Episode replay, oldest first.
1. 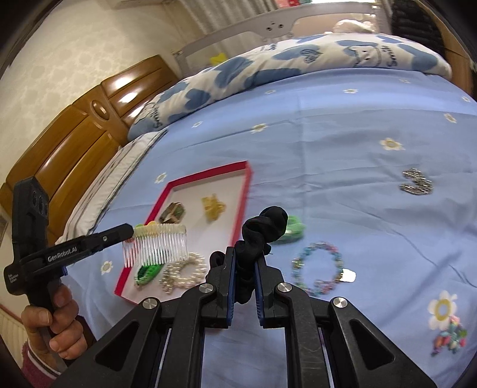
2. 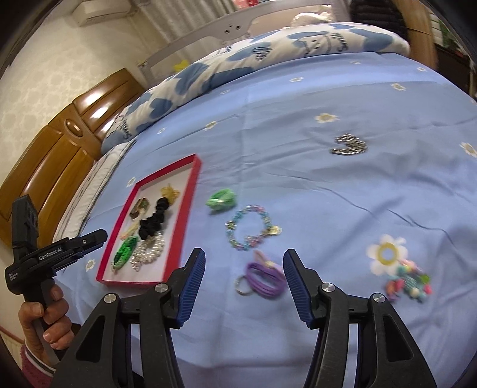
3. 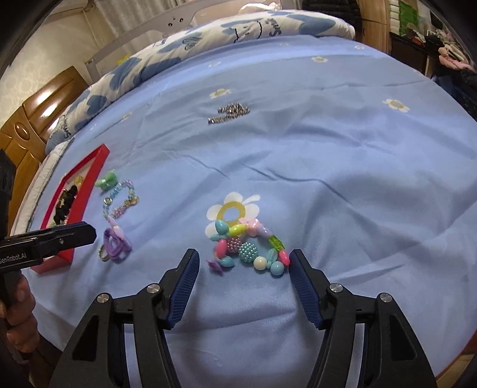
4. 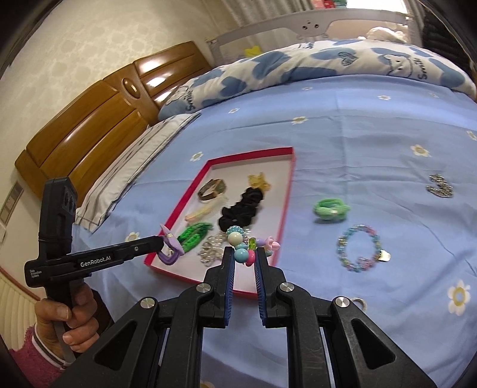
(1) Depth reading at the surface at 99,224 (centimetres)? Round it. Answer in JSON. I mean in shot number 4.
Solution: {"result_cm": 50}
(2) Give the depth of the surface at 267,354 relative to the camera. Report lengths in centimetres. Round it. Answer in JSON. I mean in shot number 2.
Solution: {"result_cm": 13}
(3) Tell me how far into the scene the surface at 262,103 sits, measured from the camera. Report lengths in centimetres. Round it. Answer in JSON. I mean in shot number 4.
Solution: {"result_cm": 64}
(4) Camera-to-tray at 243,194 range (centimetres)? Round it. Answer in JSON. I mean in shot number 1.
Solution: {"result_cm": 29}
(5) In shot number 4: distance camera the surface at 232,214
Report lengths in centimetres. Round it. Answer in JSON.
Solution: {"result_cm": 27}
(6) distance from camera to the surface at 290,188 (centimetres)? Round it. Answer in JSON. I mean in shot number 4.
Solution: {"result_cm": 30}
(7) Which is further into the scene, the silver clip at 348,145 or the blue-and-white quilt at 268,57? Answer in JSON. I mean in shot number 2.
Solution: {"result": "blue-and-white quilt"}
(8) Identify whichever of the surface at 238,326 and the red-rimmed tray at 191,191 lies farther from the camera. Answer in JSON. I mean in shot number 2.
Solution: {"result": "red-rimmed tray at 191,191"}
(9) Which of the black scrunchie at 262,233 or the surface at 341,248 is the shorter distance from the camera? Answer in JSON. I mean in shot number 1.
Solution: {"result": "black scrunchie at 262,233"}
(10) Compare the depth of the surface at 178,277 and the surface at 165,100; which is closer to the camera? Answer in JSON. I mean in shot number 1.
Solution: {"result": "surface at 178,277"}
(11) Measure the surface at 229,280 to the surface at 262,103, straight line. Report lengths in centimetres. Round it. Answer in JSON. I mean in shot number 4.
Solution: {"result_cm": 71}
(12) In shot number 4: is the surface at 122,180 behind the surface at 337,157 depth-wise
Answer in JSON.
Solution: {"result": true}
